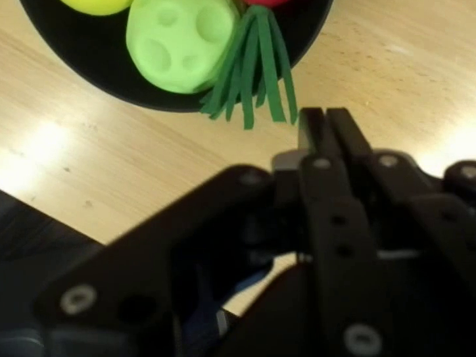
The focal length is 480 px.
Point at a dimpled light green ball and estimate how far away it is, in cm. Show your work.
Position in the image: (184, 15)
Opposite edges: (129, 13), (225, 49)
Apparent size = √((225 − 129)² + (49 − 13)²) = 103 px
True size ≈ 5.4 cm
Depth = focal length × true size ÷ apparent size = 480 × 5.4 ÷ 103 = 25.2 cm
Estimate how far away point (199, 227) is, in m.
0.101
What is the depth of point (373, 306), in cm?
7.3
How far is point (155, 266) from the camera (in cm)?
8.9
